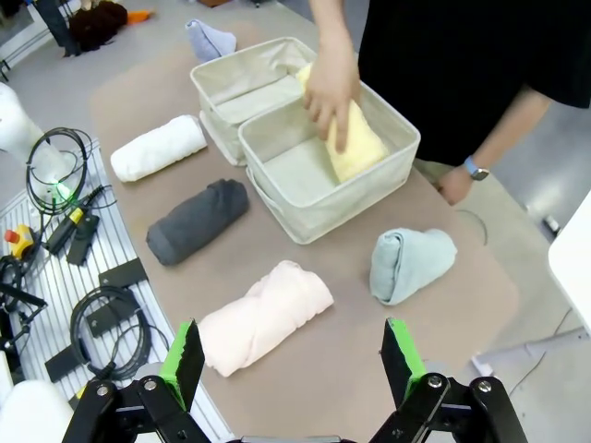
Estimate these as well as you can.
camera depth of pixel (150, 209) = 26.6 inches
measured depth of pixel (459, 343) = 21.2 inches
straight-line distance pixel (67, 107) to pixel (150, 209) = 93.7 inches
pixel (85, 57) z-depth = 98.2 inches
dist pixel (107, 231) to pixel (459, 343) = 35.0 inches
